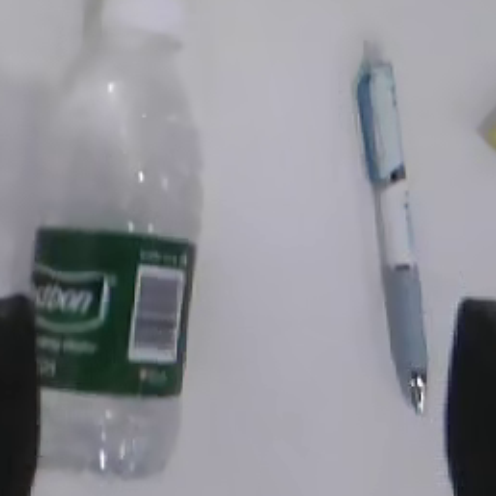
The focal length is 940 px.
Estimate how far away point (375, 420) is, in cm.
35.8
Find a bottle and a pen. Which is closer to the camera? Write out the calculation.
Bottle: at (124, 156), depth: about 33.8 cm
Pen: at (375, 85), depth: about 37.7 cm
Comparison: 33.8 < 37.7
Answer: bottle
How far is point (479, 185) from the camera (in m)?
0.379
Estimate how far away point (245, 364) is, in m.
0.361
